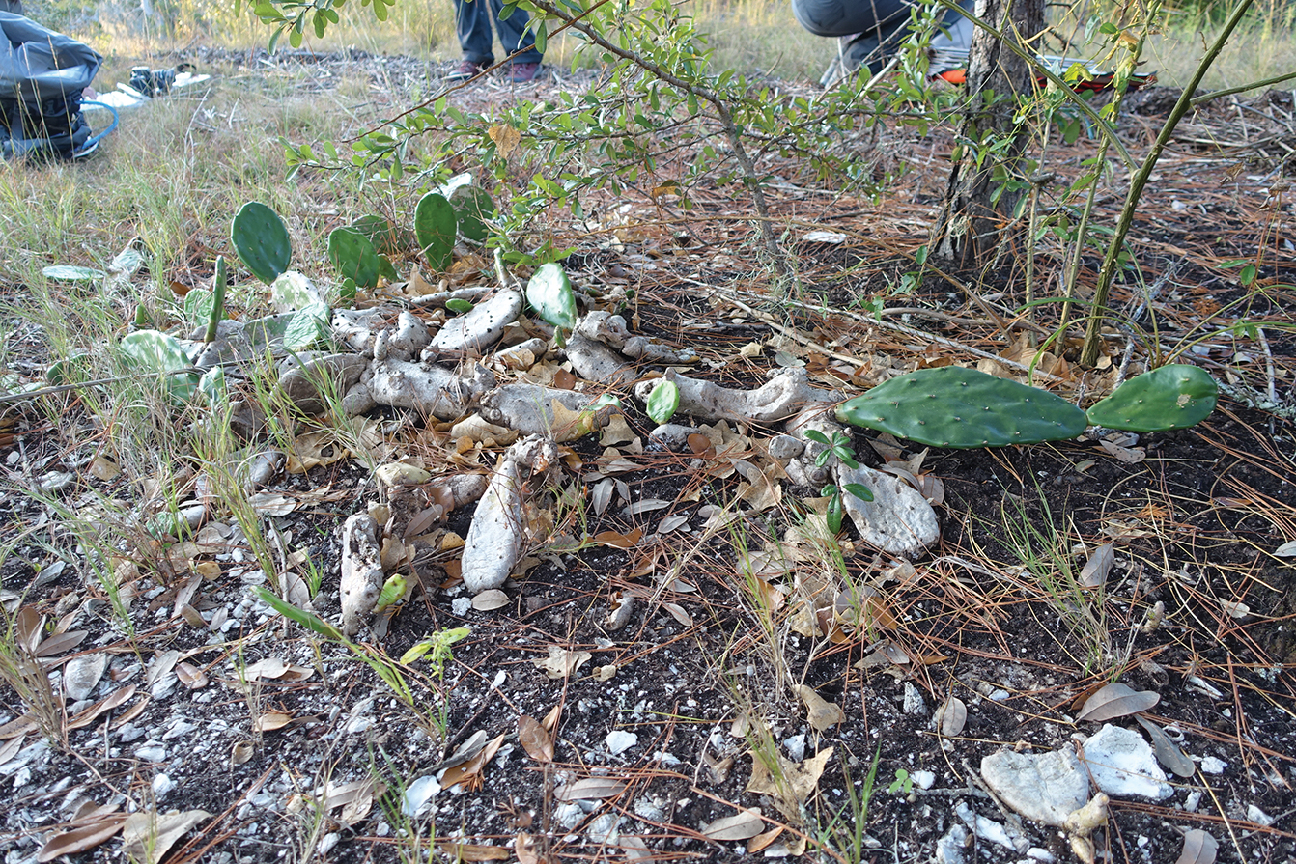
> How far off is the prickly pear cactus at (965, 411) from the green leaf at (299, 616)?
53.5 cm
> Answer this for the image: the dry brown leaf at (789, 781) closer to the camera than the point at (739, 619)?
yep
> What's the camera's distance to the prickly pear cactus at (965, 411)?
78.3 cm
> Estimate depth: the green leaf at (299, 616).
63.9 cm
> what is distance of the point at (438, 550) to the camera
77.2 cm
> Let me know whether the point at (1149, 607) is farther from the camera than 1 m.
nope
